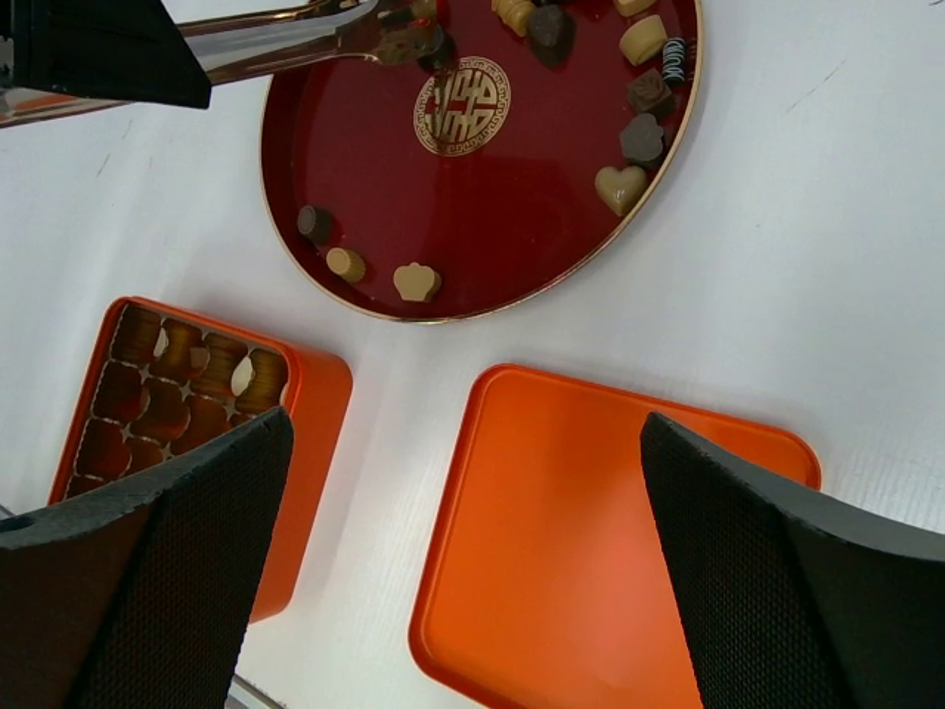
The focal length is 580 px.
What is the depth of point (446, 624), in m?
0.337
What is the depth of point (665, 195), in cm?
32.3
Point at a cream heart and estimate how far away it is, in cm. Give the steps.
Pixel: (622, 188)
Edge pixels: (603, 166), (637, 200)
Size in pixels = √((637 - 603)² + (200 - 166)²) = 48 px
Real size ≈ 2.7 cm
Depth = focal length × real size / size in pixels = 580 × 2.7 / 48 = 32.6 cm
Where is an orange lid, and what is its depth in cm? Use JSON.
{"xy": [547, 609], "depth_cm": 31.6}
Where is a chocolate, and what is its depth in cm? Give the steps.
Pixel: (647, 92)
Edge pixels: (638, 79), (663, 117)
Size in pixels = √((663 - 638)² + (117 - 79)²) = 45 px
Real size ≈ 2.5 cm
Depth = focal length × real size / size in pixels = 580 × 2.5 / 45 = 32.2 cm
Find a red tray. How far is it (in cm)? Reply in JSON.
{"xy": [507, 214], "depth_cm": 35.6}
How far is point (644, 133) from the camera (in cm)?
31.3
